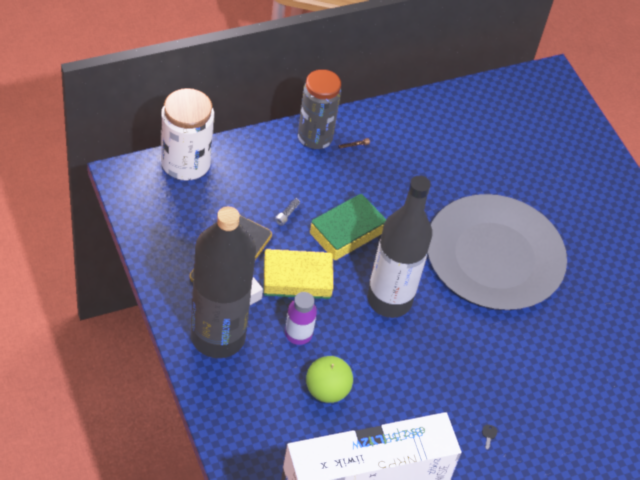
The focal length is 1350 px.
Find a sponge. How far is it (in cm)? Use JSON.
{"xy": [298, 273], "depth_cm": 217.8}
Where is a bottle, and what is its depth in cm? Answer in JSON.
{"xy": [401, 254], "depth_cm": 204.6}
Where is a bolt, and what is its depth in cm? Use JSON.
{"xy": [286, 213], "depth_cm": 226.9}
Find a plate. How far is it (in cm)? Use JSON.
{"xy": [497, 251], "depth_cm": 228.2}
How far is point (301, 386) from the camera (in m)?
2.090
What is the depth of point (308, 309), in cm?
207.0
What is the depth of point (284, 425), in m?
2.046
